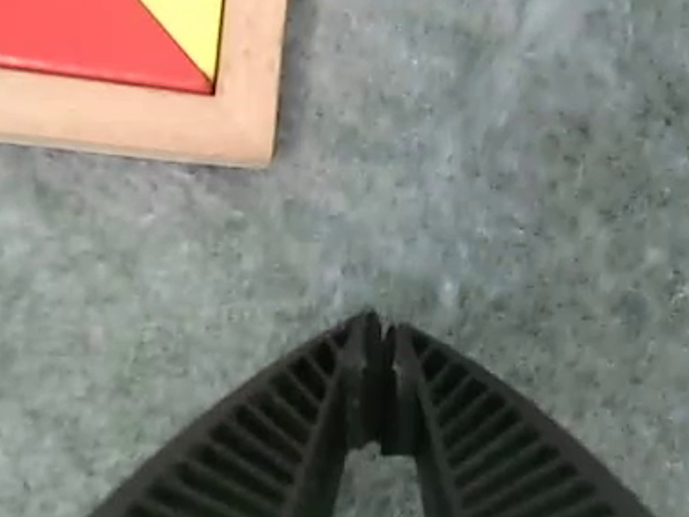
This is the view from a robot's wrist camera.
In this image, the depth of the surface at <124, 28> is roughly 13 cm.
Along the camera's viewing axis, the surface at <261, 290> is 14 cm out.
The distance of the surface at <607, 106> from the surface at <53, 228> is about 10 cm.
